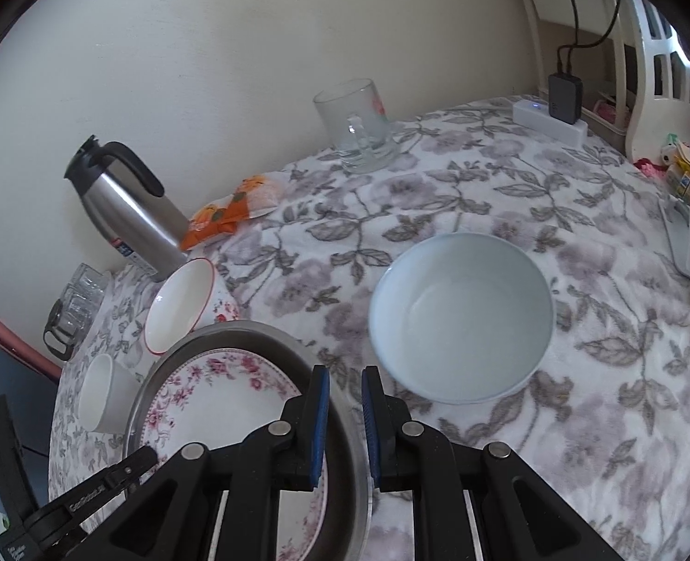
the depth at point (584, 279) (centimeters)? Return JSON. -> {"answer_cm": 17.4}
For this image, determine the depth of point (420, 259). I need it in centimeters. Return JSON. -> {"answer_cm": 19.3}
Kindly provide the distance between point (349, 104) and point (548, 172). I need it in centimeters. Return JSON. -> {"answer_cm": 24.4}
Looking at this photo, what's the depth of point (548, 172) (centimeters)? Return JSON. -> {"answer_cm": 25.1}
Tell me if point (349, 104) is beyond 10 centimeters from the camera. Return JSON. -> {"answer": true}
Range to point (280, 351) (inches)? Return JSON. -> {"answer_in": 7.0}
